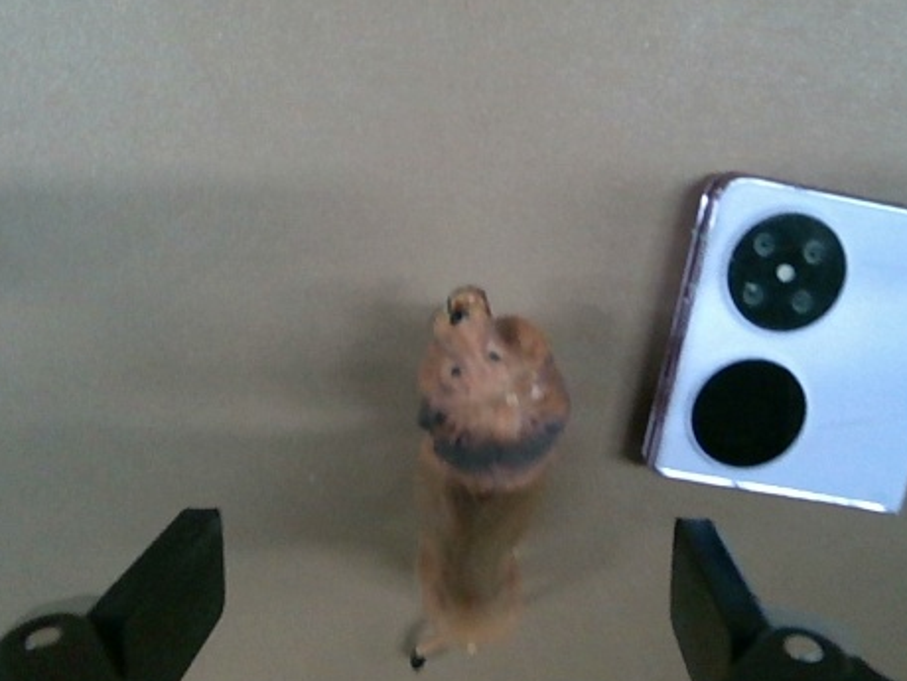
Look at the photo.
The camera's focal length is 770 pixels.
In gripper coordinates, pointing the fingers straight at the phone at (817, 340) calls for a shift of 0.094 m right and 0.041 m up.
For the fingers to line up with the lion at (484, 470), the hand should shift 0.008 m right.
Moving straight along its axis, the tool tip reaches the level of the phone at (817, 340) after 0.039 m.
